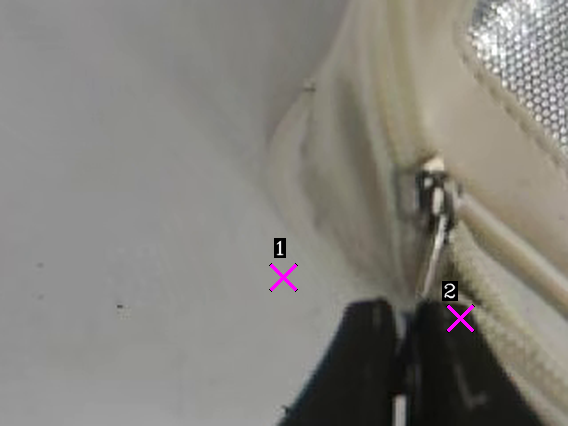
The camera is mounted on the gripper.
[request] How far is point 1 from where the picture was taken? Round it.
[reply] 24cm
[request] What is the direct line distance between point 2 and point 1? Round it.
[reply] 13cm
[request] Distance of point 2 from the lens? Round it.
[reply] 11cm
